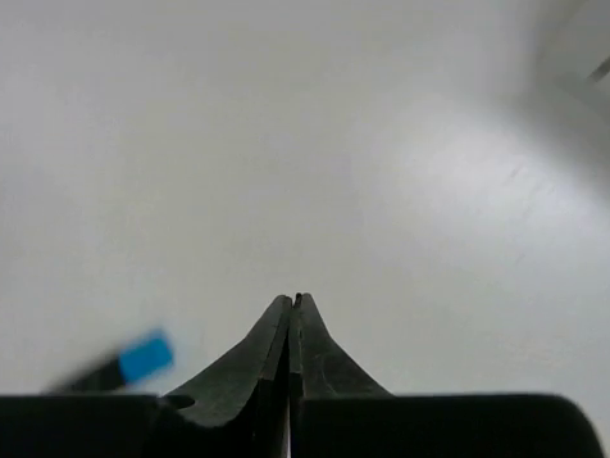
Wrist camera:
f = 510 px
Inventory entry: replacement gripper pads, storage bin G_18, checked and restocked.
- Which object, the point at (362, 425) or the point at (358, 81), has more distance to the camera?
- the point at (358, 81)
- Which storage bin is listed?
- G_18
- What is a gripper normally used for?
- It is used for grasping and holding objects so they can be moved.
- How far is the blue cap at (144, 357) from where the picture was taken?
- 347mm
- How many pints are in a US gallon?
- There are 8 US pints in a US gallon.
- what's the real distance the blue cap at (144, 357) to the point at (358, 81)
- 243mm
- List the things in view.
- Dark gripper fingers, black object with blue end, pale surface, whitish object in the corner
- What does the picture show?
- A gripper's dark fingers point over a pale, glossy surface, with a blurry black object with a blue end at the lower left and a whitish object in the top right corner.
